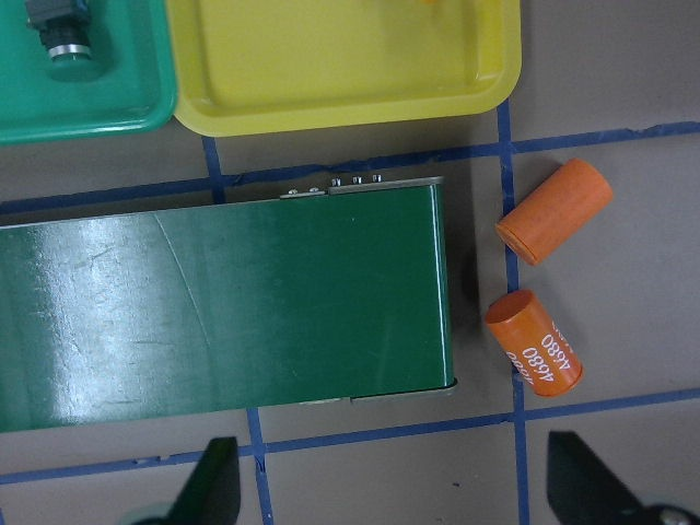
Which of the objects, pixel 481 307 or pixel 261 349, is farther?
pixel 481 307

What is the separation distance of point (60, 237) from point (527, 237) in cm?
33.6

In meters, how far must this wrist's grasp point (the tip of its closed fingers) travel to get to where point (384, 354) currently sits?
0.211

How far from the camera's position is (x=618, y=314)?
0.447 meters

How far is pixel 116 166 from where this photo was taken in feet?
1.333

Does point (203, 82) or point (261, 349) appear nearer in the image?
point (261, 349)

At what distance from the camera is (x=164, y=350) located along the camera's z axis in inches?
14.35

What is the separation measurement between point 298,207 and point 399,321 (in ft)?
0.357

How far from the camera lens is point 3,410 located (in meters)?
0.367

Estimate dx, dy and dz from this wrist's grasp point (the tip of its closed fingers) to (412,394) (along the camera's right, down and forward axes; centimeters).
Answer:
(3.3, 4.0, 21.5)

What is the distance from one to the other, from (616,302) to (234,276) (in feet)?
1.071

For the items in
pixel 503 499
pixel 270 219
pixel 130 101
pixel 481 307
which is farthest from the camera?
pixel 503 499

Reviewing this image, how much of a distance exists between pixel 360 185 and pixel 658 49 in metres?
0.274

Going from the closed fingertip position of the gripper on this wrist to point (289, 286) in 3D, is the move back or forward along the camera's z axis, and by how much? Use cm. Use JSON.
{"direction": "forward", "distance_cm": 20.0}

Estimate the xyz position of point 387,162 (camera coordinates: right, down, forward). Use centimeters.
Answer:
(2.9, -8.1, 41.4)

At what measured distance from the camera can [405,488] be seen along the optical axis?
47.1 cm

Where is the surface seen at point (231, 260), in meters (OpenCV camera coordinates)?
(-0.084, -0.001, 0.355)

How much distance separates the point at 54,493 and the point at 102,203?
0.270 m

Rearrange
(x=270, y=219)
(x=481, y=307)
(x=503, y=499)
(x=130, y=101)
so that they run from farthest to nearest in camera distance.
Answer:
(x=503, y=499) > (x=481, y=307) > (x=130, y=101) > (x=270, y=219)

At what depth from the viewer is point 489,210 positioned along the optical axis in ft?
1.393

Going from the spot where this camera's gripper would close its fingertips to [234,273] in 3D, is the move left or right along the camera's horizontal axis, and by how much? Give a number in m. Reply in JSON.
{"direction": "left", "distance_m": 0.094}

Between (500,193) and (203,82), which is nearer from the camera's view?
(203,82)

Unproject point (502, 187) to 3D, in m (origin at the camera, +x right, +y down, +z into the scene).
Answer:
(0.124, -0.062, 0.421)

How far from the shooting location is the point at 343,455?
0.462 metres

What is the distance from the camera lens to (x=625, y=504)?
0.110 meters

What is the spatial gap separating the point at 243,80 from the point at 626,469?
1.597ft

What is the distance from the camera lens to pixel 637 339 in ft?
1.484
